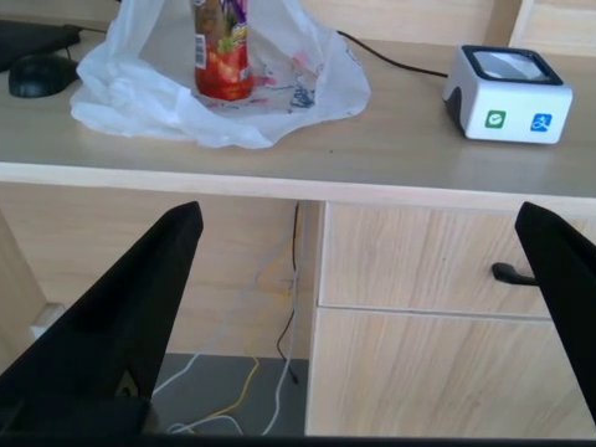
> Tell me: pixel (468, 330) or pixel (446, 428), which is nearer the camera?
Pixel (468, 330).
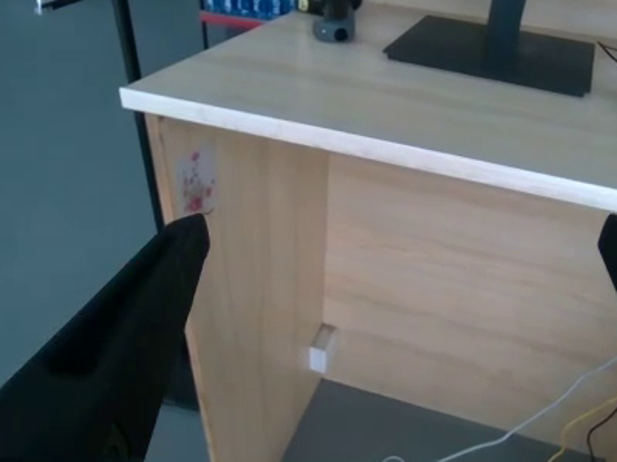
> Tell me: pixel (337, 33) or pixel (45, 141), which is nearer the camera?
Pixel (337, 33).
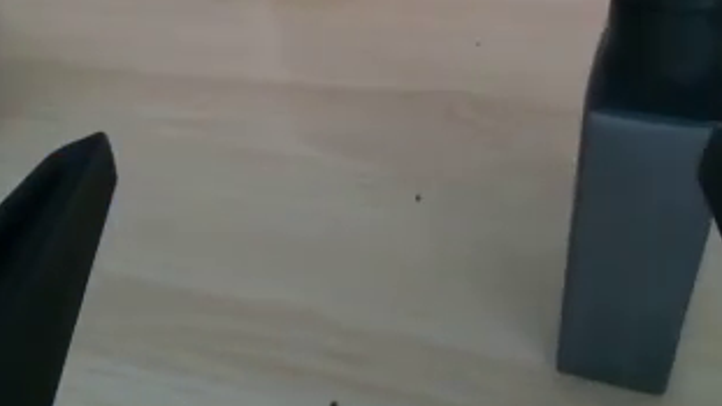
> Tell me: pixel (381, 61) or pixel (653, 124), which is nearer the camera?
Pixel (653, 124).
